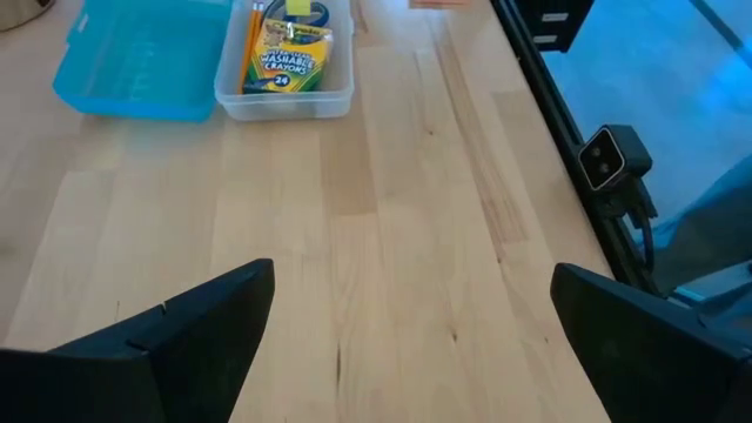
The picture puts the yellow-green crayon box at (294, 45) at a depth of 38.6 cm.
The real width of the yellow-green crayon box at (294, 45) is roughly 7.2 cm.
